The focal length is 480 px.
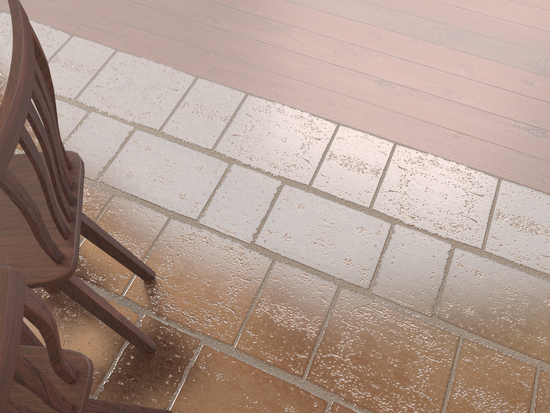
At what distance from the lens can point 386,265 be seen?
206 centimetres

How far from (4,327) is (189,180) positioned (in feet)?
5.56

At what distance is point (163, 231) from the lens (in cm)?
214

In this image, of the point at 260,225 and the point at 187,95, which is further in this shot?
the point at 187,95

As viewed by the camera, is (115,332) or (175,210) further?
(175,210)

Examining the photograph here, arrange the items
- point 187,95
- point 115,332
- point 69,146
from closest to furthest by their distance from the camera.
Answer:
point 115,332 < point 69,146 < point 187,95

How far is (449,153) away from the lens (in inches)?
92.7

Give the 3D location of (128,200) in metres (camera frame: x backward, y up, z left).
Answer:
(-2.22, 0.03, 0.68)

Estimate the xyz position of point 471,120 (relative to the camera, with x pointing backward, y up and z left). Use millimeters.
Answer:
(-2456, 442, -1012)

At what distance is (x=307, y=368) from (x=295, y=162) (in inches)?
38.0

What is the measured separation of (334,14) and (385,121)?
33.4 inches

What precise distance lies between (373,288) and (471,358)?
0.46m

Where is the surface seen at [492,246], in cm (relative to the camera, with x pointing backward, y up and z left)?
(-210, -18, -96)

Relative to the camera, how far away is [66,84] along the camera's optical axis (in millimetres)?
2577

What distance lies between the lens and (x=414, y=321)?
194cm

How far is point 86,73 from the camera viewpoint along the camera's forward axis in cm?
261

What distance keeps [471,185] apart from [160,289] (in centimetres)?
151

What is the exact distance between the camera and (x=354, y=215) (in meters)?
2.18

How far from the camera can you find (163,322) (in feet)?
6.35

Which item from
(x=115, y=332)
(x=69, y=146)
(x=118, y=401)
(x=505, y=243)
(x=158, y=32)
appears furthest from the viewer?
(x=158, y=32)

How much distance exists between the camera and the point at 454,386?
71.5 inches

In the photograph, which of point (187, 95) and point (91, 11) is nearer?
point (187, 95)

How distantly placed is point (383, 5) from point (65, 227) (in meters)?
2.46
